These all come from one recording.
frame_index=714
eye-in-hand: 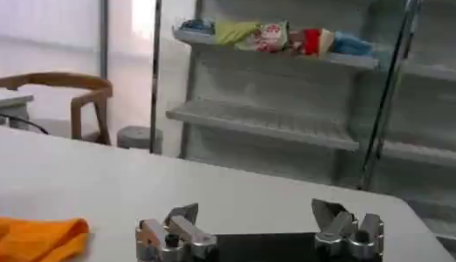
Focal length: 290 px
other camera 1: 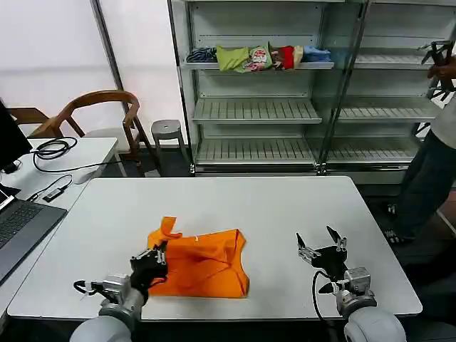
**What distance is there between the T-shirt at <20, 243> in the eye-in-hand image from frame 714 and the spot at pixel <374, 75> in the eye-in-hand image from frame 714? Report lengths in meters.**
approximately 1.32 meters

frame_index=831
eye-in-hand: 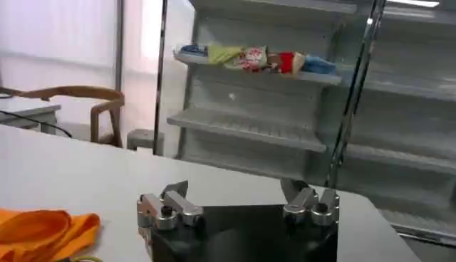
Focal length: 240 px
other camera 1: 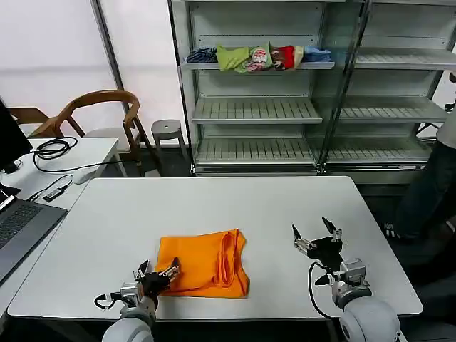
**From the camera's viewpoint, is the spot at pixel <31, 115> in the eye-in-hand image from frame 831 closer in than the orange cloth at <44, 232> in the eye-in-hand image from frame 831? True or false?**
false

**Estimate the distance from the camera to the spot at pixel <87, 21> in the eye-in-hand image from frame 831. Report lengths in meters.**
approximately 1.94 meters

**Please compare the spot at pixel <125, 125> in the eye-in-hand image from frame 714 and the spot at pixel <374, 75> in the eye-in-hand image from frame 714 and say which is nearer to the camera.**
the spot at pixel <374, 75> in the eye-in-hand image from frame 714

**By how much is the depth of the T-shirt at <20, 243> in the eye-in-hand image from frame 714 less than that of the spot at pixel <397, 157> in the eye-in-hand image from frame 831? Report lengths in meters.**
0.87 meters

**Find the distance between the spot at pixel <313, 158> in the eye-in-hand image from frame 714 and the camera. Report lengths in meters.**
approximately 1.63 meters

